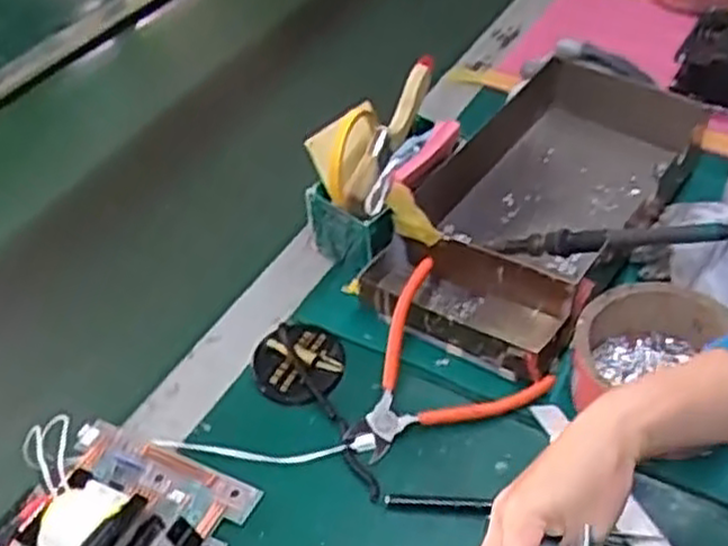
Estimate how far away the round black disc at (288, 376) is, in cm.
61.3
